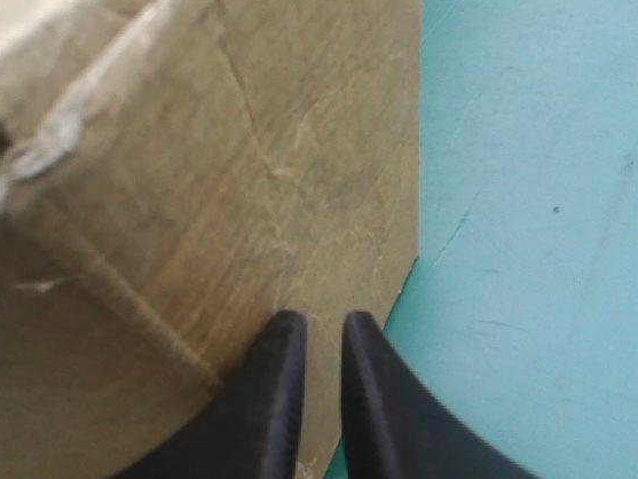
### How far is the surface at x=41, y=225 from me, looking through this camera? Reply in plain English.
The camera is 2.4 in from the surface at x=41, y=225.

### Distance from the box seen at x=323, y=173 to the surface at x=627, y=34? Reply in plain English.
Roughly 8.3 in.

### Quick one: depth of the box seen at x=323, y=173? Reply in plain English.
Somewhere near 4.7 in.

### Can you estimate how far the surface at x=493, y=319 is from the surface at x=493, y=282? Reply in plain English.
Straight line: 0.6 in.

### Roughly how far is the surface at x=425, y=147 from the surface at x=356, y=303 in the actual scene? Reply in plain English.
It's about 4.3 in.

